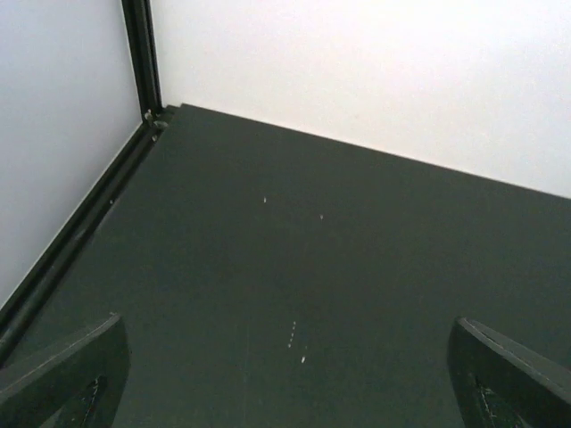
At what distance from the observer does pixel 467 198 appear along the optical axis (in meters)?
0.586

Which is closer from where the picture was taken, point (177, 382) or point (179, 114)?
point (177, 382)

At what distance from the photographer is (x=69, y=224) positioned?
0.458 metres

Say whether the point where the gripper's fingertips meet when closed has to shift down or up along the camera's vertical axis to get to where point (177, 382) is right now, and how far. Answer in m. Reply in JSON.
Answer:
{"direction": "down", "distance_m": 0.131}

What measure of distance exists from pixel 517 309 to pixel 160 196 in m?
0.506

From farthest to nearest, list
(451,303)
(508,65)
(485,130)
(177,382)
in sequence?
1. (485,130)
2. (508,65)
3. (451,303)
4. (177,382)

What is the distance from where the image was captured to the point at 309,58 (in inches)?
20.90

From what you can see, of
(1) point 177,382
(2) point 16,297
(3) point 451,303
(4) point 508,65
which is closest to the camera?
(1) point 177,382

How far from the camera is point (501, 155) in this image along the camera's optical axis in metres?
0.597

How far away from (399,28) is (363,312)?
385mm

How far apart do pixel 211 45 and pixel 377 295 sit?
44.7 centimetres

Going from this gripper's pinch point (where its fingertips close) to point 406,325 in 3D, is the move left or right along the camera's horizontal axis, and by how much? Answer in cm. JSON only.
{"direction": "right", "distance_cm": 14.5}

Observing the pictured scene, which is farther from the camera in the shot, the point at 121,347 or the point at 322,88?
the point at 322,88

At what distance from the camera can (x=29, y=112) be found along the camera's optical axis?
14.61 inches

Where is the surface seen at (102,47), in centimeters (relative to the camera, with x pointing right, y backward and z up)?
(-24.8, -46.5, 22.8)

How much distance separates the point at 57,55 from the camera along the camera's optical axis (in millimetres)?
390

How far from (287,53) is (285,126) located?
131 mm

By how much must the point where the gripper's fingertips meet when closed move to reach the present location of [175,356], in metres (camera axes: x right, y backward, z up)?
(-0.115, -0.262, -0.110)

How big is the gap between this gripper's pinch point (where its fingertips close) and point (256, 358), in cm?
29.9

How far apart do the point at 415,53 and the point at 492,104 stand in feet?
0.499

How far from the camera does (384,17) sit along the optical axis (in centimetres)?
47.1

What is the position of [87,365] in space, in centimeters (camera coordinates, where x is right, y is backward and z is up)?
(-4.3, -7.6, -3.3)

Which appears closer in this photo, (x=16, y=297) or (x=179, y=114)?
(x=16, y=297)

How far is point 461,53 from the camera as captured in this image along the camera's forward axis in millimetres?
488

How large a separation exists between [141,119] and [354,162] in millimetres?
385

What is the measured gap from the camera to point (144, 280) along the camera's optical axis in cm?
40.4

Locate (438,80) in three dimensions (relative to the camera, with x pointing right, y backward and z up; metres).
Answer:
(0.229, -0.523, 0.205)
